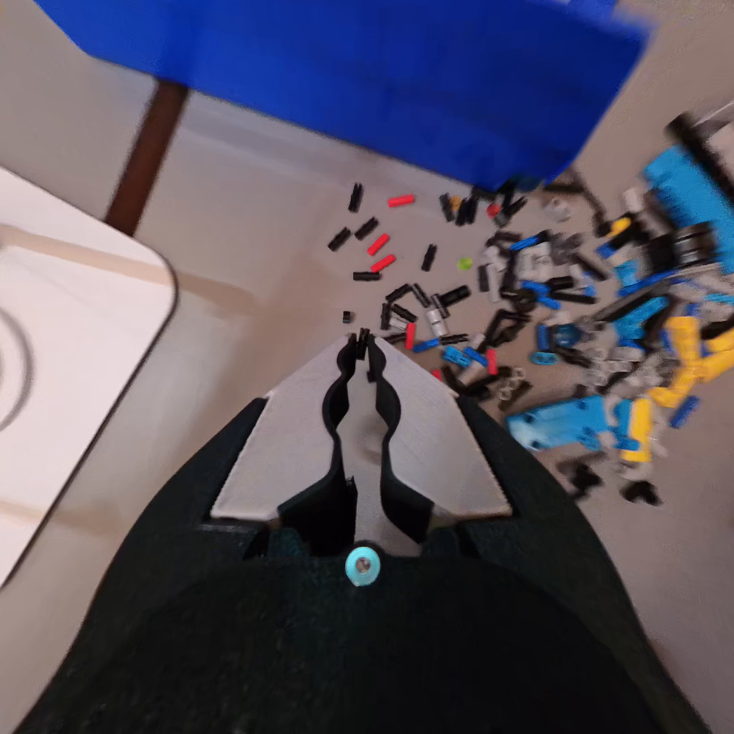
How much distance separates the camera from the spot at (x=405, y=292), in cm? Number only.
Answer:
19
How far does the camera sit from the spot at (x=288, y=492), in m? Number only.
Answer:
0.07
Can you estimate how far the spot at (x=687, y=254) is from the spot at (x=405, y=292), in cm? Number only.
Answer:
16
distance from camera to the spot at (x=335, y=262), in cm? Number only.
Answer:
19
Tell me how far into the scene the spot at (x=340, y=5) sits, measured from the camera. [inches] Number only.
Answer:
4
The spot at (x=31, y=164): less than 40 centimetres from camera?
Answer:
Yes
